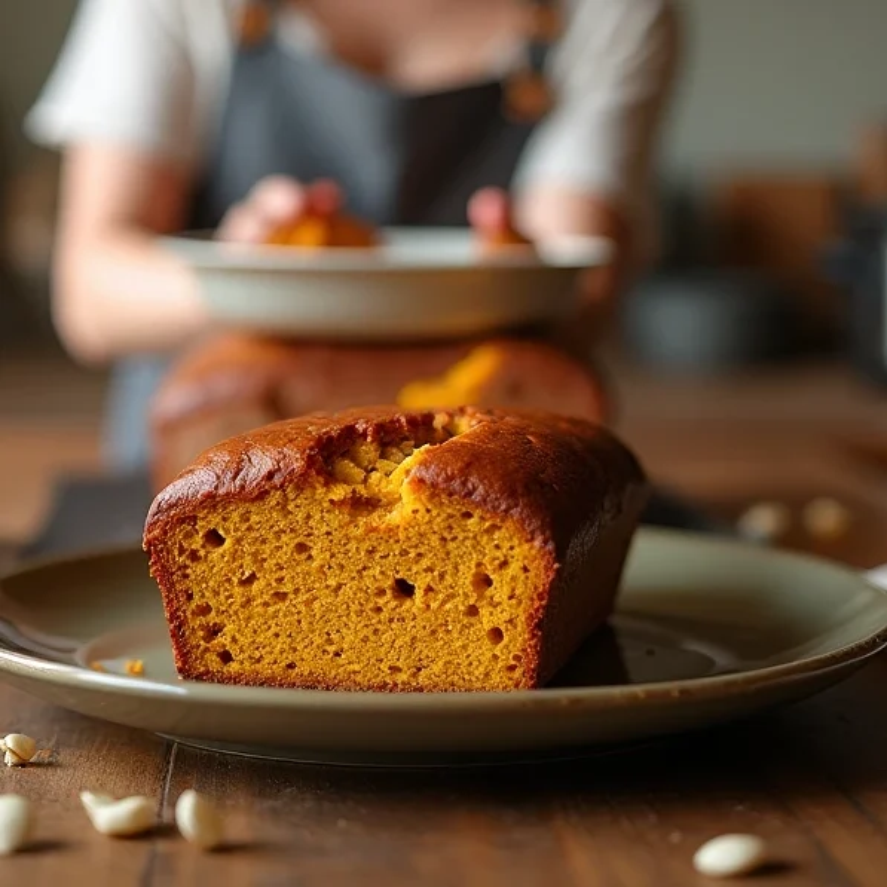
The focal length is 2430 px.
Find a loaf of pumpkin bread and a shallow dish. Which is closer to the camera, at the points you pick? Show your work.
Loaf of pumpkin bread: pixel (394, 550), depth: about 71.8 cm
Shallow dish: pixel (390, 286), depth: about 109.1 cm
Compare the depths: 71.8 < 109.1
Closer to the camera: loaf of pumpkin bread
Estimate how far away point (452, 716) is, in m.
0.665
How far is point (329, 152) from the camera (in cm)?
147.5
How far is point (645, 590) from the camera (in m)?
0.856
